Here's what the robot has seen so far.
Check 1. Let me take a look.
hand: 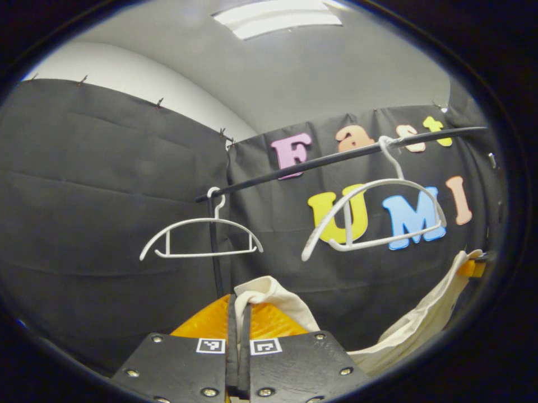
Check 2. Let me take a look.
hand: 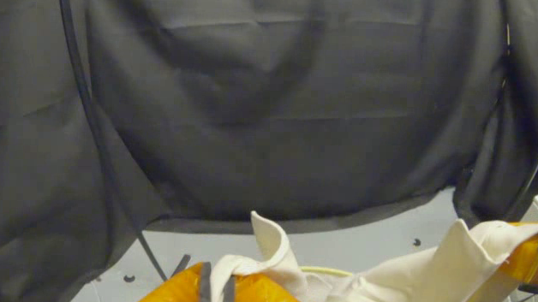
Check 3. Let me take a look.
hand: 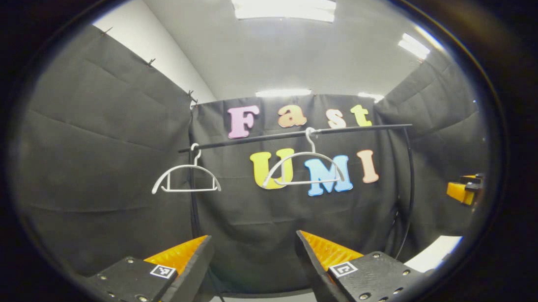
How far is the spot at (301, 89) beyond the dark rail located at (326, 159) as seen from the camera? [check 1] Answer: Approx. 178 centimeters.
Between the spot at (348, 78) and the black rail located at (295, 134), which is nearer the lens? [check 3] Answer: The black rail located at (295, 134).
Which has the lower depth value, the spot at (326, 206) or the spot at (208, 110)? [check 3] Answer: The spot at (326, 206).
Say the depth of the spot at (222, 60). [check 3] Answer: Approx. 230 centimeters.
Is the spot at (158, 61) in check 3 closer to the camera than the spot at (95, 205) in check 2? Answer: No.
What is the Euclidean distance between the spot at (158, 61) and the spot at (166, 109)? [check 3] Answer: Approx. 102 centimeters.
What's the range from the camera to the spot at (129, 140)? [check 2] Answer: Approx. 95 centimeters.
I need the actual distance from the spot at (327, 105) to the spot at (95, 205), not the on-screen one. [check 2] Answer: Approx. 98 centimeters.
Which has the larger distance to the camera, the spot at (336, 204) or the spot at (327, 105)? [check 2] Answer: The spot at (336, 204).
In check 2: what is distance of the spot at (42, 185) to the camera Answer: Approx. 66 centimeters.
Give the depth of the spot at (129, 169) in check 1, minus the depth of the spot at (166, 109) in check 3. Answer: -38 centimeters.
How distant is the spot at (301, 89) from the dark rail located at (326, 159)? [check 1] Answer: Approx. 256 centimeters.
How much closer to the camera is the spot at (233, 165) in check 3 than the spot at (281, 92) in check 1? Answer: 102 centimeters.
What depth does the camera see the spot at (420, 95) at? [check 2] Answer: Approx. 97 centimeters.
